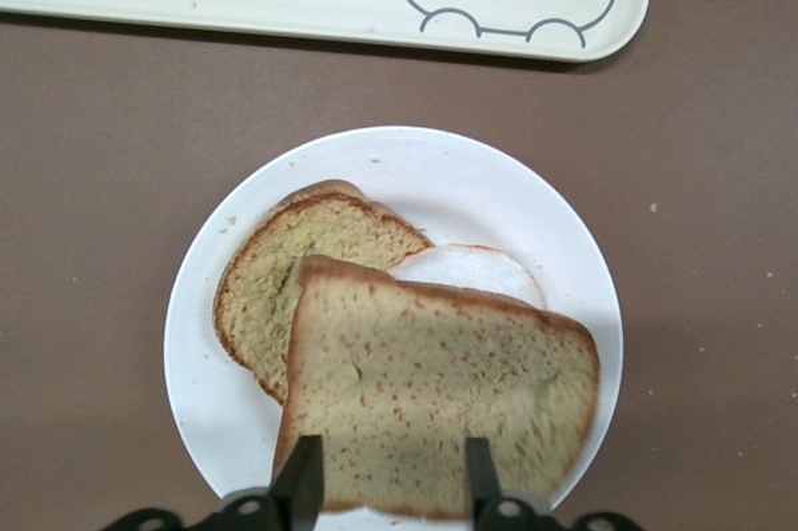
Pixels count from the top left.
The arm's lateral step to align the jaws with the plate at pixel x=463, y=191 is 1.1 inches right.
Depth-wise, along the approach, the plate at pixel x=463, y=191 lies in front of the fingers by 4.1 inches.
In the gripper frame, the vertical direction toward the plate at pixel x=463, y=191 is up.
